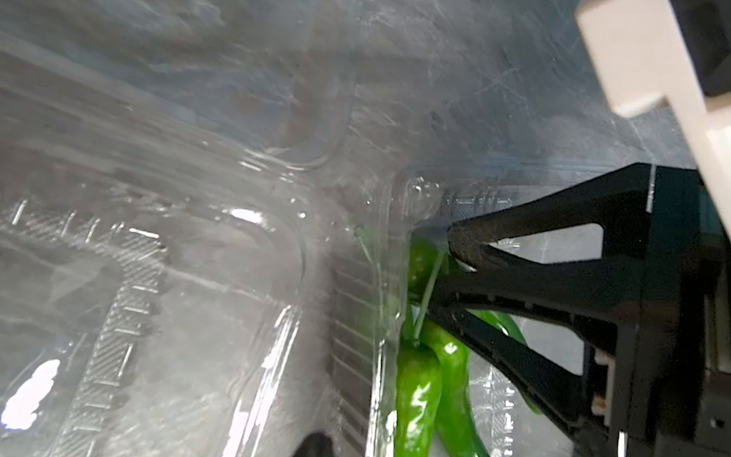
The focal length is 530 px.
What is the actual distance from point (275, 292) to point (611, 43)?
13.4cm

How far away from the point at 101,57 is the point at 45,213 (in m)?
0.04

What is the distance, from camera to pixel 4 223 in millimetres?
156

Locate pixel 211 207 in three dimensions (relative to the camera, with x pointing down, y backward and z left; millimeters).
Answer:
(-8, -181, 47)

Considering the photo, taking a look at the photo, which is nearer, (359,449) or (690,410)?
(690,410)

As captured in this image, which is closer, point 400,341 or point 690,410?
point 690,410

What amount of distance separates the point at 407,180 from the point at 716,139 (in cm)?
12.6

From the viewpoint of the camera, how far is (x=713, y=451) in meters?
0.12

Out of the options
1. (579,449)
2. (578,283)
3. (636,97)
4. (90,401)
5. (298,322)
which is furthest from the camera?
(298,322)

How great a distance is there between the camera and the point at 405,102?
21.2 centimetres

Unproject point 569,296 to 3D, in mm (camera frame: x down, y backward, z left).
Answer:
(18, -150, -60)

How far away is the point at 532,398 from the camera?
181 millimetres

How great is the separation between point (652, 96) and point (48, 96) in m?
0.16

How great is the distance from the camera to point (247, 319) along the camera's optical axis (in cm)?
19.2

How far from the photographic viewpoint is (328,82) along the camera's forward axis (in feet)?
0.64

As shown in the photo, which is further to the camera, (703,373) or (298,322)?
(298,322)

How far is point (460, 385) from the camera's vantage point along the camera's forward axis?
0.736 ft

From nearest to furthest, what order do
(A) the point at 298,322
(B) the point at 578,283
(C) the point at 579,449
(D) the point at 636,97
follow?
(C) the point at 579,449, (D) the point at 636,97, (B) the point at 578,283, (A) the point at 298,322

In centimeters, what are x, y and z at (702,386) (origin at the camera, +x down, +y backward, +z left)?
(3.5, -11.7, -7.9)

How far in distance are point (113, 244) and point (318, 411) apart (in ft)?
0.30

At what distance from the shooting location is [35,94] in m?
0.15

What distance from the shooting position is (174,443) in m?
0.19

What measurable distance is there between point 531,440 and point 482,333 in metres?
0.12
